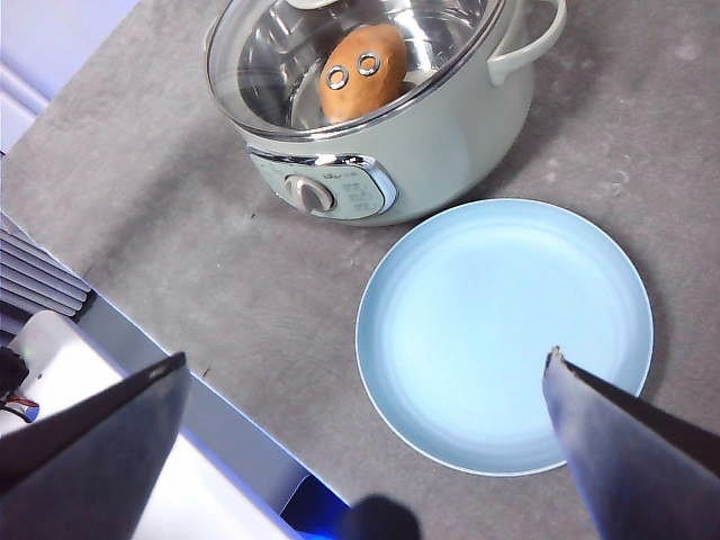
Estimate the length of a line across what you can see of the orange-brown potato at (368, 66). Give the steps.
Real span ≈ 7.8 cm
Edge pixels: (320, 89), (406, 50)
Span in pixels = √((406 − 320)² + (89 − 50)²) = 94 px
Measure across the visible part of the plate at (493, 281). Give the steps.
Real span ≈ 19.9 cm
Edge pixels: (396, 432), (605, 235)
Span in pixels = √((605 − 396)² + (432 − 235)²) = 287 px
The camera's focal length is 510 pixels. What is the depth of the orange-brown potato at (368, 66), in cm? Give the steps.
Depth = focal length × real span ÷ span in pixels = 510 × 7.8 ÷ 94 = 42.3 cm
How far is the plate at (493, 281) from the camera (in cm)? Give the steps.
Depth = focal length × real span ÷ span in pixels = 510 × 19.9 ÷ 287 = 35.4 cm
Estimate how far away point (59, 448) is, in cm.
8.2
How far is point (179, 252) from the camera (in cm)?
52.7
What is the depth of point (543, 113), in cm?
44.1
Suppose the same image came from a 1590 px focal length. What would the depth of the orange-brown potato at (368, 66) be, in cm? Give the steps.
Depth = focal length × real span ÷ span in pixels = 1590 × 7.8 ÷ 94 = 131.9 cm
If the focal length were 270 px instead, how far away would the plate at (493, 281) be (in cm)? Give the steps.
Depth = focal length × real span ÷ span in pixels = 270 × 19.9 ÷ 287 = 18.7 cm
